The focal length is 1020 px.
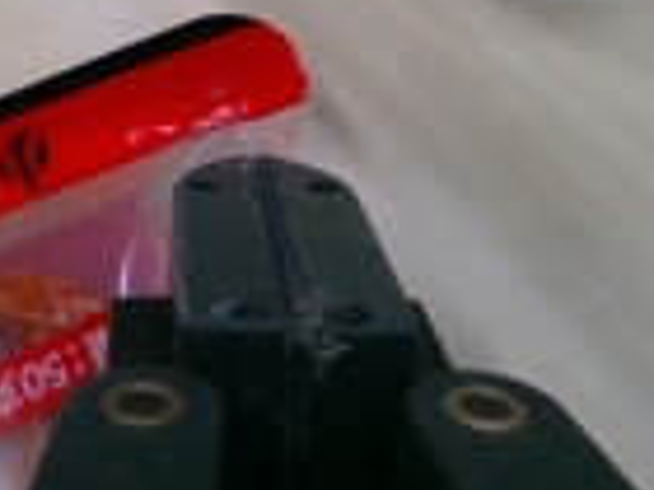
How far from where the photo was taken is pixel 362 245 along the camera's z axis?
0.291ft

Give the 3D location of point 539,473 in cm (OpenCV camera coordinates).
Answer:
(1.3, 1.4, 6.7)

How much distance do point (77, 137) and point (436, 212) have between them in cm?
5.2

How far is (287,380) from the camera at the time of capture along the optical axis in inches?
3.04

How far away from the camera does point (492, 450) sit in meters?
0.07

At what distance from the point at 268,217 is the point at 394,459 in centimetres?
2.7

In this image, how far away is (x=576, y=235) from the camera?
13.9 centimetres

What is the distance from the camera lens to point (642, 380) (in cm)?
13.4

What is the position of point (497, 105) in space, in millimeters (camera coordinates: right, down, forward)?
(23, -20, 144)

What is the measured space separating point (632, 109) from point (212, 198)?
0.243 ft

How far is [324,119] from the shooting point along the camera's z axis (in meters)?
0.14

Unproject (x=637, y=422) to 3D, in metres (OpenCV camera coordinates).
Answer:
(0.036, 0.021, 0.132)

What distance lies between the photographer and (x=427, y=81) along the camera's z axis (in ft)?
0.47

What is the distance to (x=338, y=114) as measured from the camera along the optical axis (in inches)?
5.57

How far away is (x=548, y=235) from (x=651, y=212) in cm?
1.4

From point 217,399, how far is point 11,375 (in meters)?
0.04

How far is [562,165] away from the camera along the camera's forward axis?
0.14 m

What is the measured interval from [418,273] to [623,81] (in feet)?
0.14
